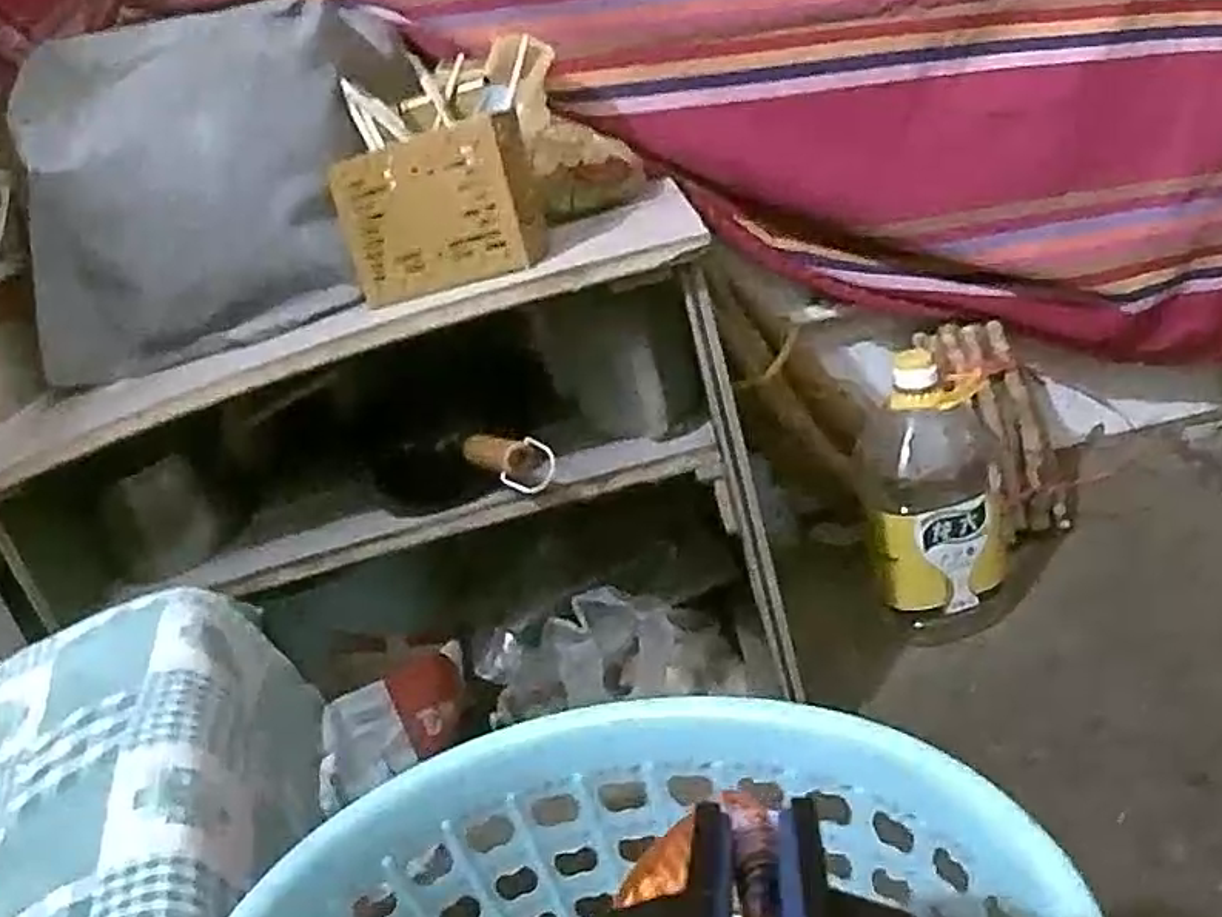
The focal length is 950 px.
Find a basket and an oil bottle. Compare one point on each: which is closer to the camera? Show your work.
Basket: at (446, 899), depth ≈ 29.9 cm
Oil bottle: at (925, 453), depth ≈ 103.9 cm
Comparison: 29.9 < 103.9
Closer to the camera: basket
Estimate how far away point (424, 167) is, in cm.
68.5
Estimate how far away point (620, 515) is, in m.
1.083
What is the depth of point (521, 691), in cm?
100.2
